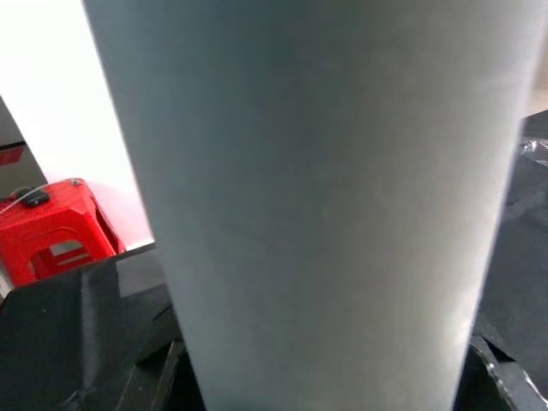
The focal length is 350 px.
* **pixel <62, 299> camera distance:** 359 mm
* **real distance pixel <80, 386> to the red stool at <51, 226>:** 803 mm
* **camera depth of the red stool at <51, 226>:** 942 mm
* **estimated 3D distance, pixel <444, 253> to pixel <62, 299>:** 406 mm
